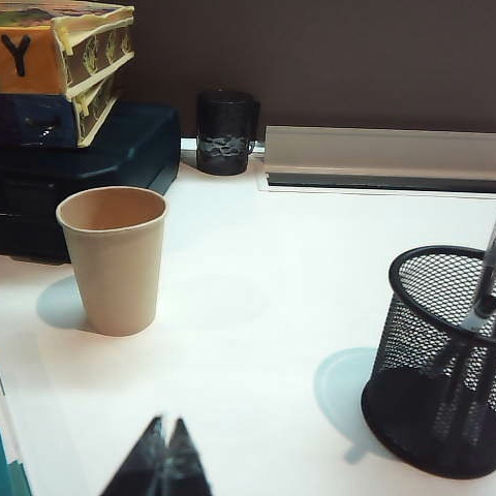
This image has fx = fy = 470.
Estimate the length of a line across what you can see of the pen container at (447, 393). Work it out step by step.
Actual size: about 12.8 cm
Opposite edges: (430, 472), (479, 250)
Size in the image = sqrt((479 - 430)^2 + (472 - 250)^2) = 227 px
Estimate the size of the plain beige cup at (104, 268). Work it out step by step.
Actual size: about 11.0 cm
Opposite edges: (97, 331), (114, 186)
Size in the image = sqrt((114 - 97)^2 + (331 - 186)^2) = 146 px
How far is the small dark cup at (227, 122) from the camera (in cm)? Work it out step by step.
Actual size: about 11.3 cm
Opposite edges: (227, 175), (228, 91)
Size in the image = sqrt((228 - 227)^2 + (175 - 91)^2) = 84 px
Distance from the camera = focal length * actual size / size in the image = 470 * 11.3 / 84 = 63.2 cm
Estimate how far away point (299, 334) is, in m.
0.358
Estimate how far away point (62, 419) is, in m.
0.282
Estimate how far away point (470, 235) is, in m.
0.513
